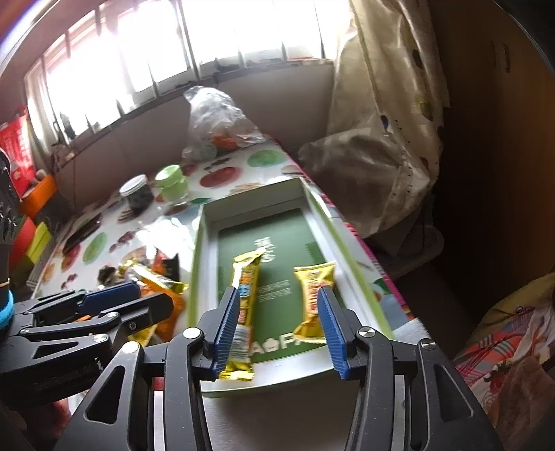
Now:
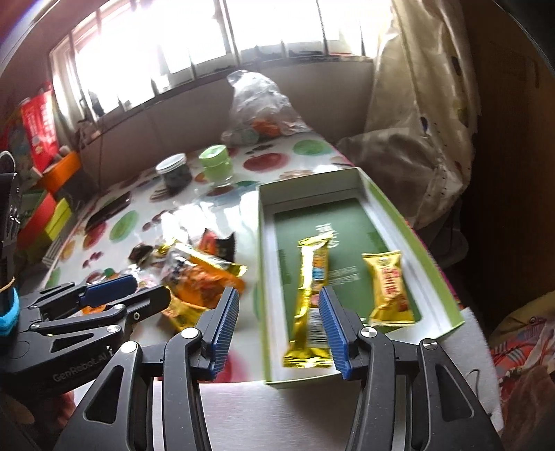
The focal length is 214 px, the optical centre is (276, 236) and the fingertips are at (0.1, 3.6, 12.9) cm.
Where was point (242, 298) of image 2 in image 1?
[181, 315]
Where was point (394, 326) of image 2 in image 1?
[318, 343]
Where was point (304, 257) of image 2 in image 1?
[234, 274]
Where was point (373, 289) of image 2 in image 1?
[304, 303]
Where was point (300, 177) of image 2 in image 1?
[242, 192]
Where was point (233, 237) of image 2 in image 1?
[177, 257]
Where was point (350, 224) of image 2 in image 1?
[290, 236]
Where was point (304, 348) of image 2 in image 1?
[228, 362]
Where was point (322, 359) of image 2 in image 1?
[244, 373]
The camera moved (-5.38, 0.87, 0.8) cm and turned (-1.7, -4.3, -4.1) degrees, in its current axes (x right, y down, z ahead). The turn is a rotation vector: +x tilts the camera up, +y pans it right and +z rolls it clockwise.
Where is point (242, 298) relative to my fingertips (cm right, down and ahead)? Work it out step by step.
Same point in image 1: (181, 315)
Lens distortion: too large to triangulate
Depth by eye ≈ 20.5 cm
Right of the camera ≈ -3.4 cm
Down from the camera ≈ 6.2 cm
From the fingertips = (right, down, depth) - fingertips = (-3.4, 6.2, 20.5) - (0.1, 3.6, 12.9) = (-3.5, 2.6, 7.6) cm
Would the fingertips close on that exact spot? no
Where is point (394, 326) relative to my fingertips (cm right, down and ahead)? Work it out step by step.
Same point in image 1: (318, 343)
Lens distortion: too large to triangulate
Depth by eye ≈ 14.3 cm
Right of the camera ≈ 9.6 cm
Down from the camera ≈ 7.4 cm
From the fingertips = (right, down, depth) - fingertips = (9.6, 7.4, 14.3) - (0.1, 3.6, 12.9) = (9.5, 3.8, 1.4) cm
Would the fingertips close on that exact spot? no
